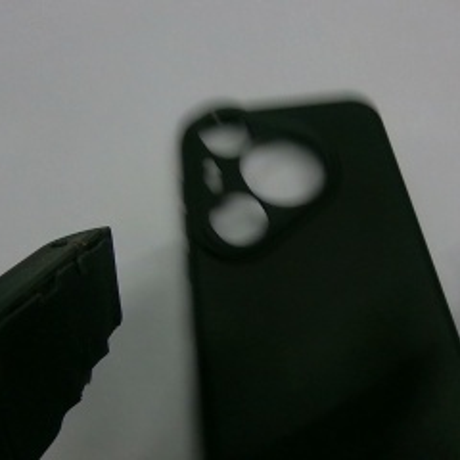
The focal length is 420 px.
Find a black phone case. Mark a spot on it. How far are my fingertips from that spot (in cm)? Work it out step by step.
Where the fingertips would meet: at (320, 238), depth ≈ 11.2 cm
Black phone case: at (336, 378), depth ≈ 11.0 cm
Ahead = object depth - fingertip depth = 11.0 - 11.2 = -0.2 cm
Right of the fingertips ≈ 0.4 cm
Down from the fingertips ≈ 3.7 cm
Total distance = √(ahead² + right² + down²) = √((-0.2)² + 0.4² + 3.7²) = 3.7 cm
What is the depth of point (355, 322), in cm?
11.7
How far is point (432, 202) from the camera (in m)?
0.147
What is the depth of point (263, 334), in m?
0.115
